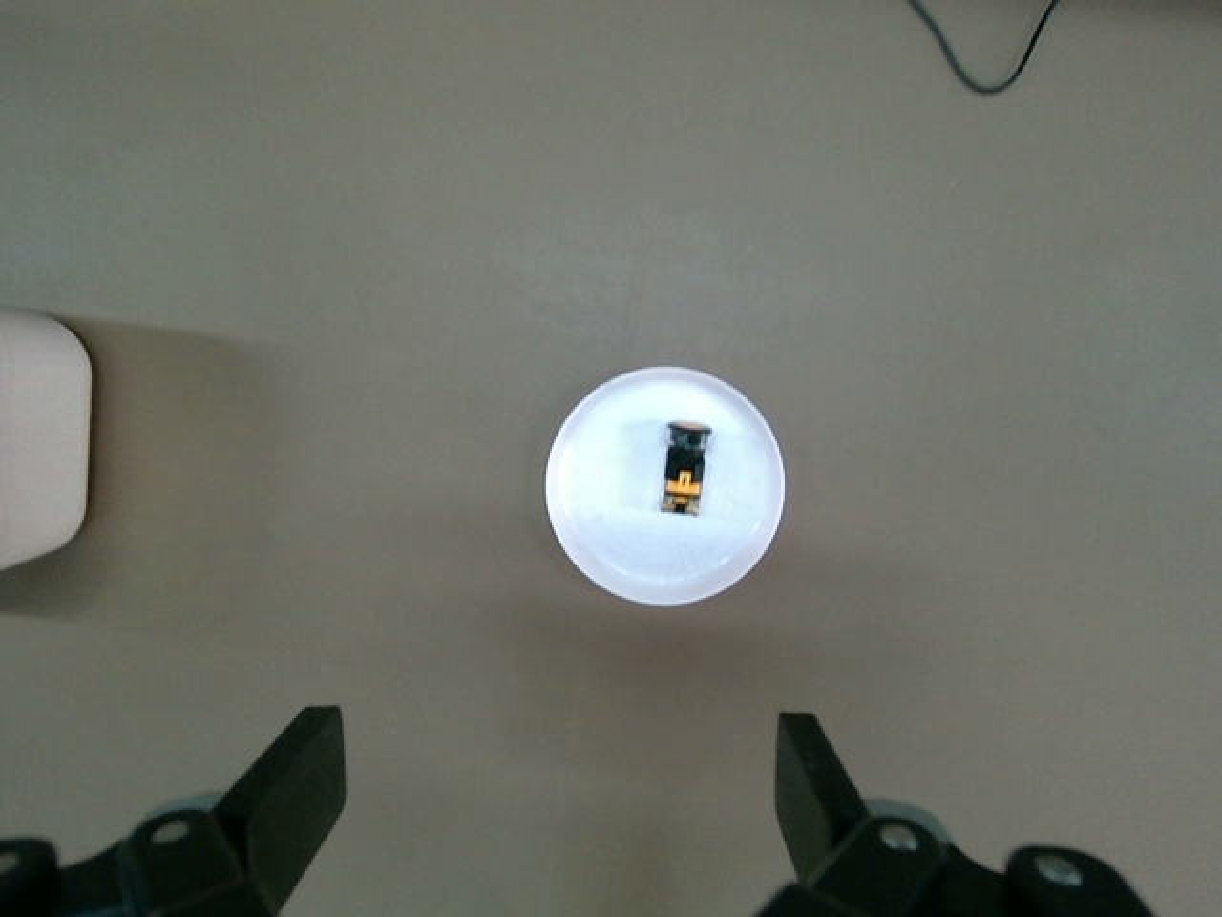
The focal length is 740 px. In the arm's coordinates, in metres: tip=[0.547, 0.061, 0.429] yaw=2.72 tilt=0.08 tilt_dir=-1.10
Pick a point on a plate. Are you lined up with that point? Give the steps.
Plate: at (608, 518)
Spot straight below the gripper: (631, 500)
Offset right in the image ≈ -0.019 m
Offset up in the image ≈ -0.014 m
Image right, in the arm's axes = (cos(yaw), sin(yaw)) = (cos(2.72), sin(2.72)) = (-0.912, 0.409)
Image up, in the arm's axes = (-sin(yaw), cos(yaw)) = (-0.409, -0.912)
Move = offset right × image right + offset up × image up = -0.019 × (-0.912, 0.409) + (-0.014) × (-0.409, -0.912) = (0.023, 0.005) m
Goal = tip + move = (0.547, 0.061) + (0.023, 0.005) = (0.570, 0.066) m
Distance to move = √(0.023² + 0.005²) = 0.024 m
Lined up (within 0.02 m)? 0.024 ≥ 0.02, so no
